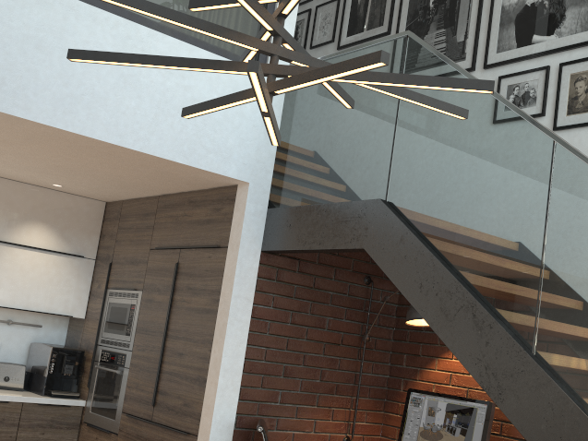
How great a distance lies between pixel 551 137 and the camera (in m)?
3.51

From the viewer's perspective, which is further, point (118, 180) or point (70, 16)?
point (118, 180)

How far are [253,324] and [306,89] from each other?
1498 millimetres

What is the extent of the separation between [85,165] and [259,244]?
1227mm

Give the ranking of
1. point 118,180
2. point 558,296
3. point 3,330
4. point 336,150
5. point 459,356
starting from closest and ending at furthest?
point 558,296 < point 459,356 < point 336,150 < point 118,180 < point 3,330

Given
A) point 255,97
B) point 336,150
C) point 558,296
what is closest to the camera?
point 255,97

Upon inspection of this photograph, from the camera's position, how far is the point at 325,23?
7.21m

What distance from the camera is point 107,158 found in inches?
196

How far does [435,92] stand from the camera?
419 centimetres

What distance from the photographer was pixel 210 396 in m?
4.91

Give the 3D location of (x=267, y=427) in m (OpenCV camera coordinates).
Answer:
(-0.16, 1.25, 4.97)

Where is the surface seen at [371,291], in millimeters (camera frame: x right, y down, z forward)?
(527, 480, 5536)

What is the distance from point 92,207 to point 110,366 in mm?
1279

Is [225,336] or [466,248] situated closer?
[466,248]

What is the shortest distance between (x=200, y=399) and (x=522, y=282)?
2.32 meters

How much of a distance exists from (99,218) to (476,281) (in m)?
3.85

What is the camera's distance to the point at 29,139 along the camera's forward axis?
15.7ft

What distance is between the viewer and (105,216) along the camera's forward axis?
22.0ft

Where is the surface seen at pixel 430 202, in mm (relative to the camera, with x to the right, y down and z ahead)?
(681, -90, 4044)

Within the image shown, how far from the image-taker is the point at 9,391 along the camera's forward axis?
247 inches

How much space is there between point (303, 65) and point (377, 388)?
3.91 metres

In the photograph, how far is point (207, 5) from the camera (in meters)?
2.19

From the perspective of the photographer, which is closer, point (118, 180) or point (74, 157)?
point (74, 157)
